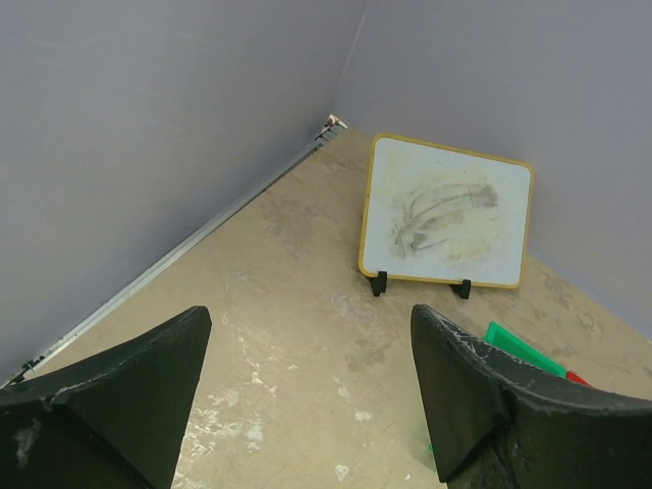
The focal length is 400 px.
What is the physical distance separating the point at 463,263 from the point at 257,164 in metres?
0.37

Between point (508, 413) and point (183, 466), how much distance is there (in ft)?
1.46

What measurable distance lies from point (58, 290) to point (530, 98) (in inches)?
27.02

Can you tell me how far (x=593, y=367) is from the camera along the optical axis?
644mm

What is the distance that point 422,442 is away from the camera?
503 millimetres

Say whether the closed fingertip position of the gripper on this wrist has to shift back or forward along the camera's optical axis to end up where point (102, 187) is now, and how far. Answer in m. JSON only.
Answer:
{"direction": "forward", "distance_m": 0.247}

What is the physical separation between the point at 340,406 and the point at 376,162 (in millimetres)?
340

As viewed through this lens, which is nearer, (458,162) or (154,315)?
(154,315)

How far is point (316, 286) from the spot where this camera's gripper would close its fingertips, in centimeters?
43.5

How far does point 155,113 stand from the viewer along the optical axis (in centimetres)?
39.2

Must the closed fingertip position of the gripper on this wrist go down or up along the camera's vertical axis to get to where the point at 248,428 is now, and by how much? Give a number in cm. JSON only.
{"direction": "down", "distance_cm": 18.4}

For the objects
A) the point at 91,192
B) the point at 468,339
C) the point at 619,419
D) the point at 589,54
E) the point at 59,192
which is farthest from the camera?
the point at 589,54

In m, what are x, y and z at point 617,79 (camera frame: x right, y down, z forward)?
(0.387, -0.227, 0.528)

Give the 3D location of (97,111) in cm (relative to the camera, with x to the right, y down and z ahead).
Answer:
(-19.9, -11.6, 33.3)

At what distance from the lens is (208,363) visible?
1.581ft

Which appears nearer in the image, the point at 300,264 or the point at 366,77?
the point at 300,264

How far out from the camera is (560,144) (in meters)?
0.61

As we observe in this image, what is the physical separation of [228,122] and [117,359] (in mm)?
471

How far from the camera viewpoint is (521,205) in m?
0.66

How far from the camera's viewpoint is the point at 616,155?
1.911 ft

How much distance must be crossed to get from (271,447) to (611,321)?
2.099 ft

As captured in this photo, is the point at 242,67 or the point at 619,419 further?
the point at 242,67

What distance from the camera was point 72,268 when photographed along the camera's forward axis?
1.415 feet

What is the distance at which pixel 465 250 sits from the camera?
628 millimetres

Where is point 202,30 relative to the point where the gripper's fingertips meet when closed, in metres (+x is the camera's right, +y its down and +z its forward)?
(-0.115, -0.233, 0.227)

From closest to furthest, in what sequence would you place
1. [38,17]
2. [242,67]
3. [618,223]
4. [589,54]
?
[38,17] < [242,67] < [589,54] < [618,223]

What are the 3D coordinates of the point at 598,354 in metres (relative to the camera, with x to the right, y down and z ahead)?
(0.452, 0.179, 0.661)
